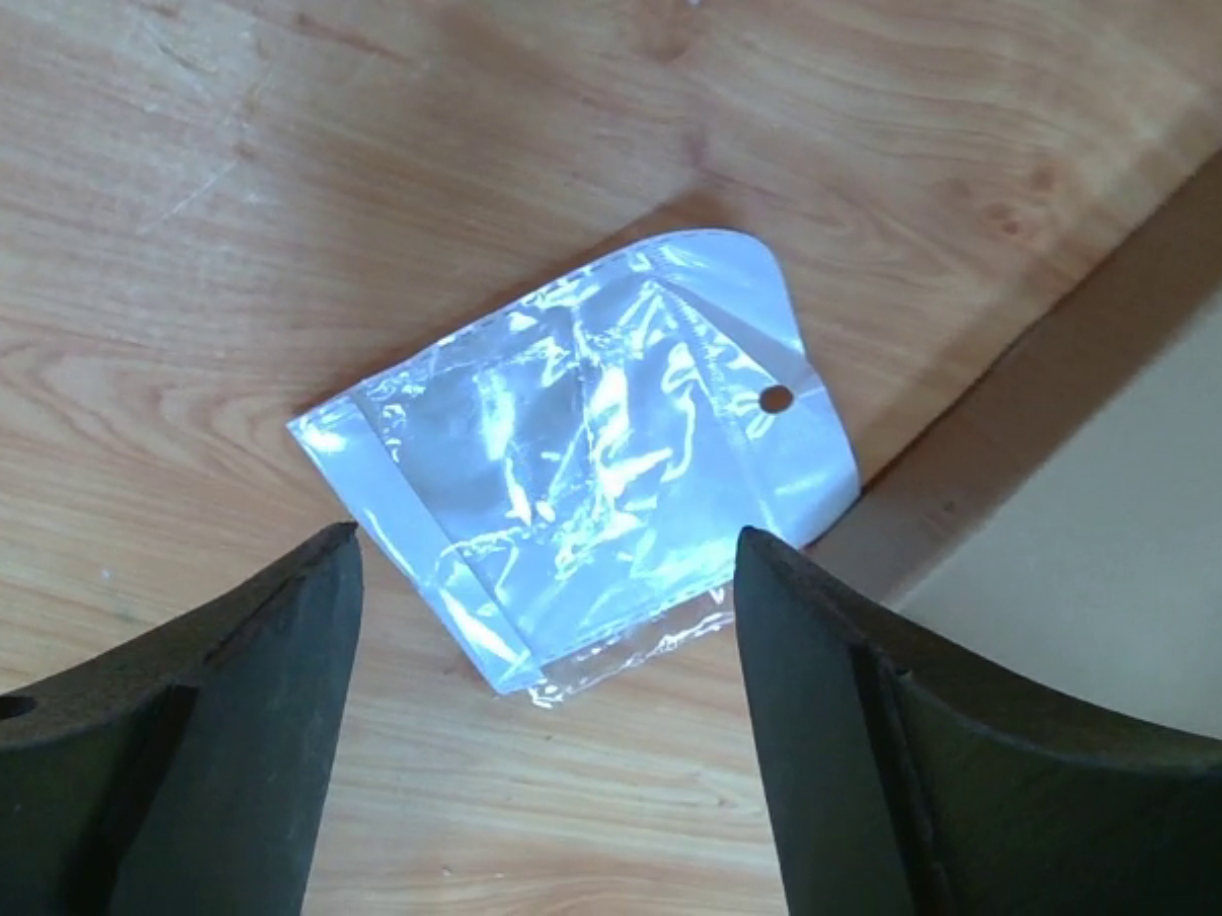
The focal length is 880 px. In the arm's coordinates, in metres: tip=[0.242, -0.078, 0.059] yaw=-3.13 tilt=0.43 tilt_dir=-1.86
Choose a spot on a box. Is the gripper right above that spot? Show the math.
Box: pixel (1127, 525)
Where the gripper would land: (517, 414)
Gap right in the picture ~ 0.169 m
Gap up in the picture ~ -0.045 m
Picture right, in the arm's axes = (cos(yaw), sin(yaw)) = (cos(-3.13), sin(-3.13)) = (-1.000, -0.012)
Picture up, in the arm's axes = (-sin(yaw), cos(yaw)) = (0.012, -1.000)
Move = gap right * picture right + gap up * picture up = 0.169 * (-1.000, -0.012) + (-0.045) * (0.012, -1.000) = (-0.170, 0.043) m
Goal = tip + move = (0.242, -0.078) + (-0.170, 0.043) = (0.072, -0.035) m
Distance to move = sqrt((-0.170)**2 + 0.043**2) = 0.175 m
Lined up (within 0.02 m)? 0.175 >= 0.02, so no
